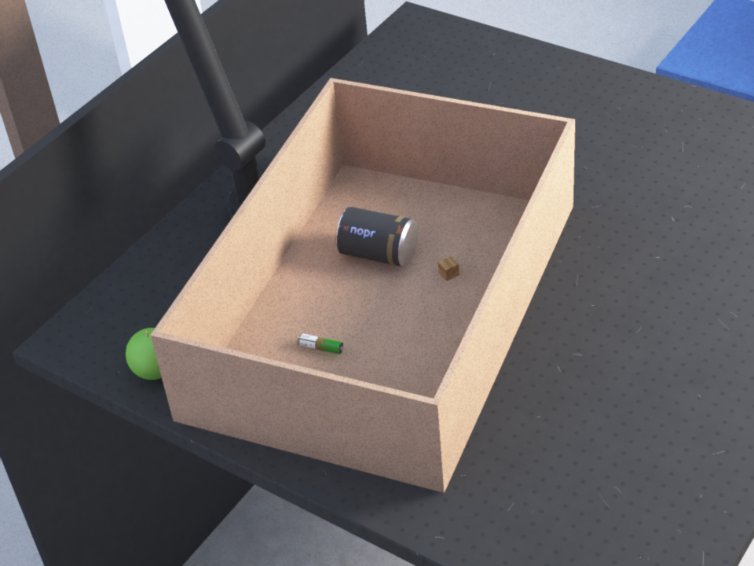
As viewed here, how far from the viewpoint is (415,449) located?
1790 mm

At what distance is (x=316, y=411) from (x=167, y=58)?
78.9cm

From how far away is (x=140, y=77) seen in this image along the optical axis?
228.9 centimetres

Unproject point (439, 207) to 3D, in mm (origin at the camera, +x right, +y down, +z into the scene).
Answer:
(99, -121, 2244)

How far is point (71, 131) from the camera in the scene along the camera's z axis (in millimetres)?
2193

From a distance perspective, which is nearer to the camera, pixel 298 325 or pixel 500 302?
pixel 500 302

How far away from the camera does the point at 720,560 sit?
5.644 feet

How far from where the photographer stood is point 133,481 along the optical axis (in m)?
2.669

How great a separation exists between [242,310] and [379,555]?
1004mm

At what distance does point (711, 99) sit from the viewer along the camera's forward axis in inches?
94.46

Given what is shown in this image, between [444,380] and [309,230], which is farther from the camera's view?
[309,230]

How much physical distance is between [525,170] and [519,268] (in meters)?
0.281

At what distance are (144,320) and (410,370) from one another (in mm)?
419

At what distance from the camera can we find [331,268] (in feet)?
7.079

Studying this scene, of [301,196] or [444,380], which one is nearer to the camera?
[444,380]

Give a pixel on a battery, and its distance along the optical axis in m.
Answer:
(320, 343), 2.019 m

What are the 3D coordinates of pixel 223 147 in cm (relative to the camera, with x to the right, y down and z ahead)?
(-23.5, -20.8, 215.8)

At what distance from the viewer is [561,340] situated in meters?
2.012
